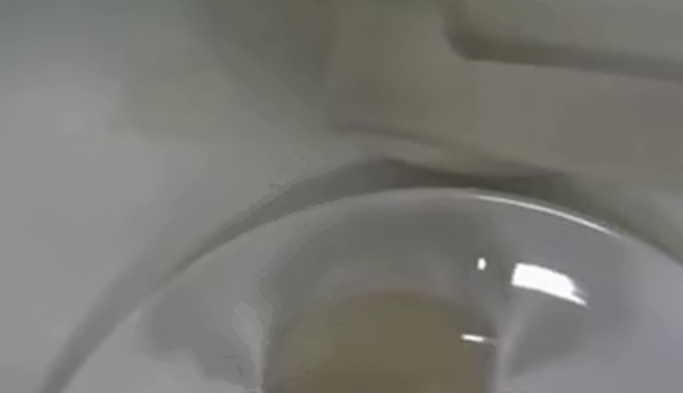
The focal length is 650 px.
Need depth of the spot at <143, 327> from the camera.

0.228 m

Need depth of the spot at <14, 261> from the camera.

0.255 m

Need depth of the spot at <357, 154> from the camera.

0.269 m

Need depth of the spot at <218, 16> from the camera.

0.285 m

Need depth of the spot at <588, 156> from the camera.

0.269 m

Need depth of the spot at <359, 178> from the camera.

0.266 m

